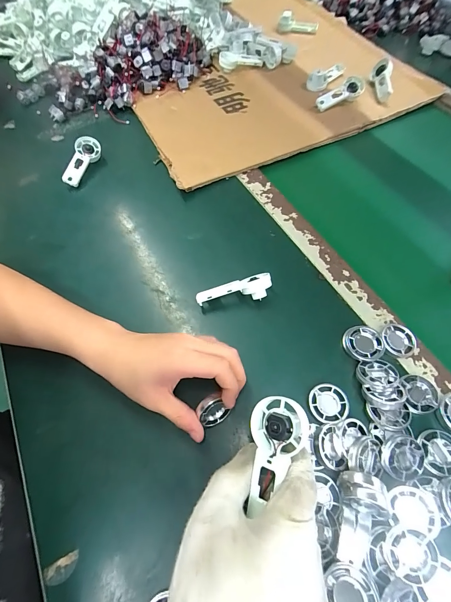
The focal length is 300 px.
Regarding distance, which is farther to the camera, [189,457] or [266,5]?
[266,5]

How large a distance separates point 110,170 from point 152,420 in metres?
0.439

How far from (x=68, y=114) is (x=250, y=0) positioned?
2.007ft

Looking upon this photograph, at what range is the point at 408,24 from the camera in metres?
0.723

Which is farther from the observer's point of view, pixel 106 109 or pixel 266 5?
pixel 266 5

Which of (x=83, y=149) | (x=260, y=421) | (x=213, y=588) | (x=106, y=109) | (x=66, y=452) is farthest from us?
(x=106, y=109)

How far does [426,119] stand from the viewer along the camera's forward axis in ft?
1.842

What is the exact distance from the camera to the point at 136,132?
0.572 m

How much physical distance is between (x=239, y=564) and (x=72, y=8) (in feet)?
3.264

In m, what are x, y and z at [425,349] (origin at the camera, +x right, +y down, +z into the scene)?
(0.228, 0.056, 0.338)

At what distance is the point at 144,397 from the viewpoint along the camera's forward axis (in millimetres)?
281

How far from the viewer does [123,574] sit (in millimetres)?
256

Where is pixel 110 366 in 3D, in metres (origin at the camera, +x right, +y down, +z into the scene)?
(-0.112, 0.064, 0.288)

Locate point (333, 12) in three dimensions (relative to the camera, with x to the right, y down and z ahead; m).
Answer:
(0.270, -0.723, 0.741)

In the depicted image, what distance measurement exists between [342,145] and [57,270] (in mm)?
526

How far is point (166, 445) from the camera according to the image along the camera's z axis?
0.303 m

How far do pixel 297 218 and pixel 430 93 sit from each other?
425 millimetres

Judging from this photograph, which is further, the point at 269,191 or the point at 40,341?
the point at 269,191

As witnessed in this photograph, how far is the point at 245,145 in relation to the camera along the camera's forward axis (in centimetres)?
50.4

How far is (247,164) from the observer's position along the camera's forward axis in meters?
0.493

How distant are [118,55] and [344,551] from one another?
836mm

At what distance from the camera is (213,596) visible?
6.07 inches

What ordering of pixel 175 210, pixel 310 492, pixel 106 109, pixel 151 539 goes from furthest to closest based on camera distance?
pixel 106 109, pixel 175 210, pixel 151 539, pixel 310 492
